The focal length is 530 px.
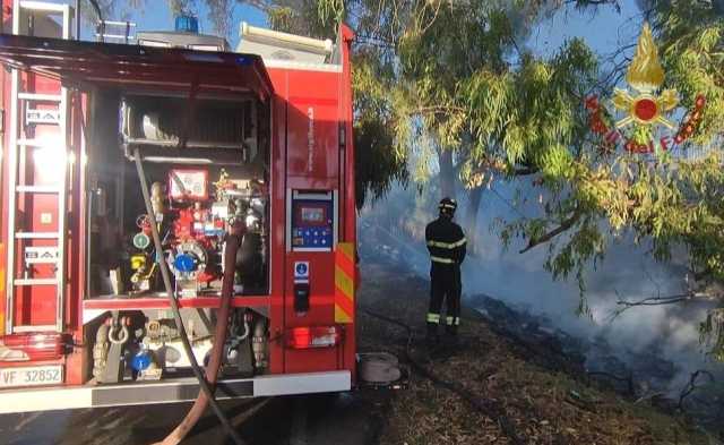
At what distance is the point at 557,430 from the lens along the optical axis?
424cm

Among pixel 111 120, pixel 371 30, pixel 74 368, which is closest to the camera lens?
pixel 74 368

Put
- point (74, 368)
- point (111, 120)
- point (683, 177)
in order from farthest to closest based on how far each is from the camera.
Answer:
point (683, 177) → point (111, 120) → point (74, 368)

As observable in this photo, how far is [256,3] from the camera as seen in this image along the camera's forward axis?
36.5ft

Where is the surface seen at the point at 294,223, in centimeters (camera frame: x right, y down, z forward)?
(-50, 1, 392)

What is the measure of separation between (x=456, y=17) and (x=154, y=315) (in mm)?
4356

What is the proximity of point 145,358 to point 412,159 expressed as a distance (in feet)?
11.7

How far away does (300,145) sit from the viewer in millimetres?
3914

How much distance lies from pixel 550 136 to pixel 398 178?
217 centimetres

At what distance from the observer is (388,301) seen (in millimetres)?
11250

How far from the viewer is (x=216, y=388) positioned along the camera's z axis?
12.0ft

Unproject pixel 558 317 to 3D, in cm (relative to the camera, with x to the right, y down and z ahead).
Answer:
(522, 253, 1408)

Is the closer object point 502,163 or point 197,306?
point 197,306

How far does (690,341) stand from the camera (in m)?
11.2

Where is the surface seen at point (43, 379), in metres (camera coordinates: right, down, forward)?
(-2.12, 1.05, 3.52)

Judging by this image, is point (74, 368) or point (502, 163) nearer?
point (74, 368)

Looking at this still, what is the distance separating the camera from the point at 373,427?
4.33 metres

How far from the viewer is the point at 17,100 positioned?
3.48 metres

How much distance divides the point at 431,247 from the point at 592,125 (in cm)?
251

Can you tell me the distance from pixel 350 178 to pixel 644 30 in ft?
12.5

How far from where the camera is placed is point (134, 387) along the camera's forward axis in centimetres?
355

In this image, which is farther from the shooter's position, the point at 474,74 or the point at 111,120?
the point at 474,74

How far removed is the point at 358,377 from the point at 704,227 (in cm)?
377
